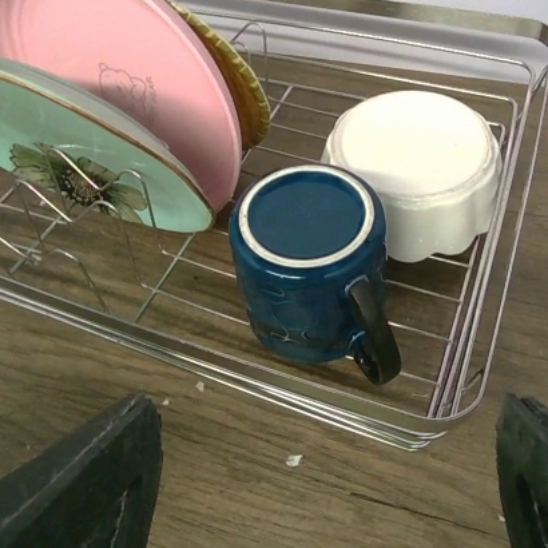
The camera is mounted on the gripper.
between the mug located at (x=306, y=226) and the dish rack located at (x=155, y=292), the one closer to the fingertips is the mug.
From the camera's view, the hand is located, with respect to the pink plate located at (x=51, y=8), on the right.
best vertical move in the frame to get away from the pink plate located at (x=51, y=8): down
